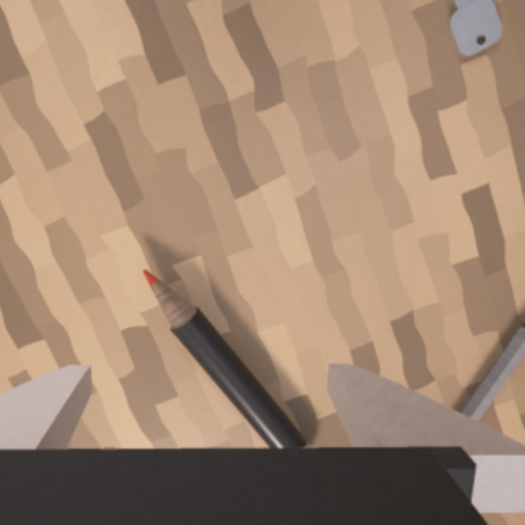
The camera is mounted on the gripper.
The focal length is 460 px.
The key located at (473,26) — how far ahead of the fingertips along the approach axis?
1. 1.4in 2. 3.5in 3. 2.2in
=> 2
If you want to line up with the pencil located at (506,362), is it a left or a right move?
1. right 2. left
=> 1
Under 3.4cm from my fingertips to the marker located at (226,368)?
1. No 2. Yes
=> 1
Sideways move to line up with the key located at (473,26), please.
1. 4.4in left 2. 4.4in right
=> 2
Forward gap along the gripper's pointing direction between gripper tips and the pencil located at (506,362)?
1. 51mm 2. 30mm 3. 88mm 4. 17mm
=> 3
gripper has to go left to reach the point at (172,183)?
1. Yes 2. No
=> 1
